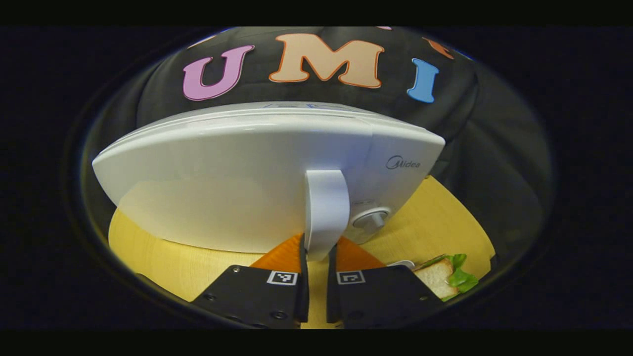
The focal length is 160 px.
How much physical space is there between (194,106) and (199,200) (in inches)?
21.49

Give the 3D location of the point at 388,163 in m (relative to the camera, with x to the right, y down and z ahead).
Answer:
(0.049, -0.014, 0.098)

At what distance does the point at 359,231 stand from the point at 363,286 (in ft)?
0.399

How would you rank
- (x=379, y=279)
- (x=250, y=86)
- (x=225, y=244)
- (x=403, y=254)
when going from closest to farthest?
(x=379, y=279) → (x=225, y=244) → (x=403, y=254) → (x=250, y=86)

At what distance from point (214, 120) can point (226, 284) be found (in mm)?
105

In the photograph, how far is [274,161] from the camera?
0.279ft

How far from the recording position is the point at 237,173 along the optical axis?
0.288 ft

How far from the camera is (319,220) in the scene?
0.267 ft

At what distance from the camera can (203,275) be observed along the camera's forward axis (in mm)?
162

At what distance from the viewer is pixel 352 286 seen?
0.061 meters

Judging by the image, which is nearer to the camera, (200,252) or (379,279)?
(379,279)

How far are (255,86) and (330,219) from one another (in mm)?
503

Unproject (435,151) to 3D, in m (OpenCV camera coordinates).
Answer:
(0.093, -0.026, 0.095)

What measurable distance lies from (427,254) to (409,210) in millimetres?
138

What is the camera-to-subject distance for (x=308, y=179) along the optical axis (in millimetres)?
87

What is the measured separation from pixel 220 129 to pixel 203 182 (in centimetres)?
4.8

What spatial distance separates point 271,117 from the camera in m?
0.075

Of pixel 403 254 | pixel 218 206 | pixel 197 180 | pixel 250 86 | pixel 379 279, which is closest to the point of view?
pixel 379 279

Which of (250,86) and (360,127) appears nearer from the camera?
(360,127)

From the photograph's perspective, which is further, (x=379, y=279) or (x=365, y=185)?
(x=365, y=185)

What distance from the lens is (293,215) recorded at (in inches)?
4.92

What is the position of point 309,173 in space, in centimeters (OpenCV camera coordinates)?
(-0.4, -0.5, 9.1)

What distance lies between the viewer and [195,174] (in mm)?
84
